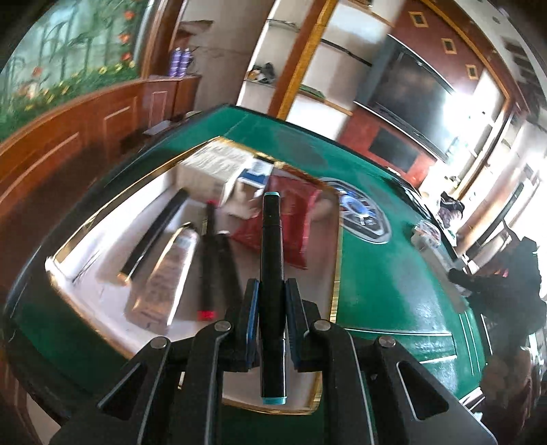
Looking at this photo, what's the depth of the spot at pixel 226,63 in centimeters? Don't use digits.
One hundred twenty-six centimetres.
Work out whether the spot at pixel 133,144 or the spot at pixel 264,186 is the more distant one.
The spot at pixel 133,144.
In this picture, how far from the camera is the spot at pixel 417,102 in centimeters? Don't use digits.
One hundred eighteen centimetres.
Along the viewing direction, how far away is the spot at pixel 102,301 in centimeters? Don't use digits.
Thirteen centimetres.
